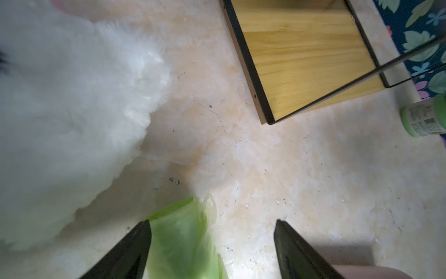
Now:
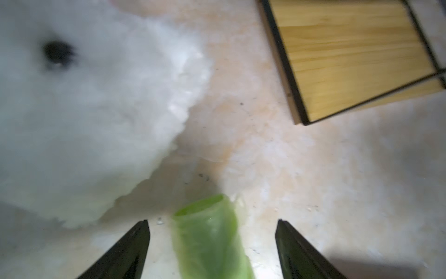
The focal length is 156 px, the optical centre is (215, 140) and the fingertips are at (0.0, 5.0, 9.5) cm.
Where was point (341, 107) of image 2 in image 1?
[301, 105]
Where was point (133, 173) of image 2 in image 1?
[88, 183]
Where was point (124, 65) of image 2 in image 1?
[69, 72]
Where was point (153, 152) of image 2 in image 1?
[110, 160]
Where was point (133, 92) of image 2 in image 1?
[80, 100]
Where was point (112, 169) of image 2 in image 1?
[63, 181]
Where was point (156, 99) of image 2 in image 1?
[109, 106]
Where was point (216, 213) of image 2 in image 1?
[185, 215]
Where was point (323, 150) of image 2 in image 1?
[288, 147]
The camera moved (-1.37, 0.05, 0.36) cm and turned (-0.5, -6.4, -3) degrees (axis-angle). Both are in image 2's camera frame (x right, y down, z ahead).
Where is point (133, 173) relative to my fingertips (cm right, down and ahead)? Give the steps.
Match in image 1: (88, 183)
Lens distortion: small
With the camera's turn undone = (88, 183) rotated by (0.5, 6.4, 3) degrees = (113, 173)
Disparity in x = 113 - 133 = -20 px
Pixels from centre = 113 - 215 = -102 px
Depth = (focal length * move right - pixels from centre * move ahead) / disparity = (156 * (-1.37) - (-102) * 0.36) / (-20) = (-213.72 - (-36.72)) / (-20) = -177 / (-20) = 8.8 cm
Right of the camera: about -4.6 cm
Down from the camera: about 1.7 cm
Offset = (right, down, depth) - fingertips = (-4.6, 1.7, 8.8) - (0.0, 5.0, 9.5) = (-4.6, -3.3, -0.7) cm
Would the fingertips close on that exact spot? no
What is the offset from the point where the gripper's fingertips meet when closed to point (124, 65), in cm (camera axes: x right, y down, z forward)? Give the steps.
Match in image 1: (69, 72)
Lens distortion: small
With the camera's turn undone = (69, 72) rotated by (0.5, 6.4, 3) degrees = (102, 70)
Disparity in x = 102 - 124 = -22 px
Pixels from centre = 102 - 215 = -113 px
Depth = (focal length * move right - pixels from centre * move ahead) / disparity = (156 * (-1.37) - (-113) * 0.36) / (-22) = (-213.72 - (-40.68)) / (-22) = -173.04 / (-22) = 7.9 cm
Right of the camera: about -4.6 cm
Down from the camera: about -3.6 cm
Offset = (right, down, depth) - fingertips = (-4.6, -3.6, 7.9) - (0.0, 5.0, 9.5) = (-4.6, -8.6, -1.6) cm
Would the fingertips close on that exact spot? no
